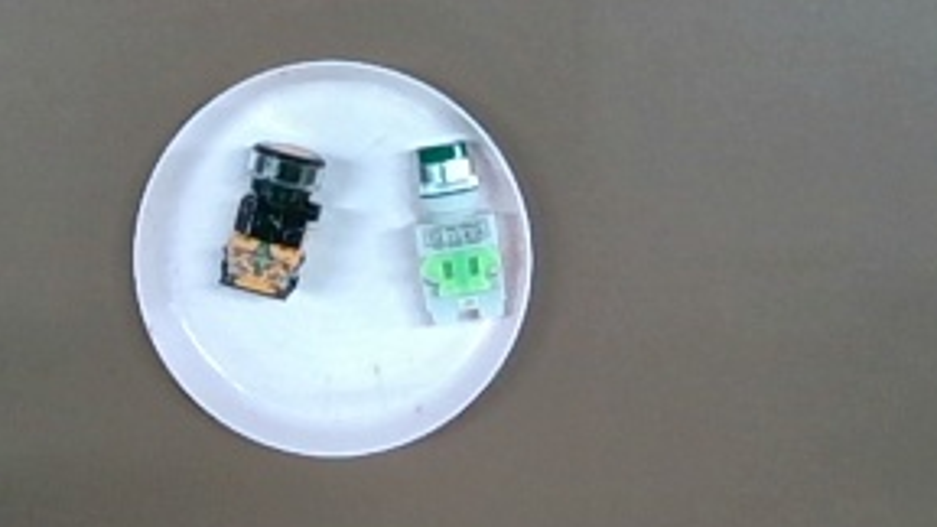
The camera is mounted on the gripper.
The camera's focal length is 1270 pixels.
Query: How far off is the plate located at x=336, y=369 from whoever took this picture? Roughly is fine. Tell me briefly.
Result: The plate located at x=336, y=369 sits 61 cm from the camera.
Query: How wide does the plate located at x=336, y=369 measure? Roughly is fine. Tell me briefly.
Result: The real-world width of the plate located at x=336, y=369 is close to 19 cm.
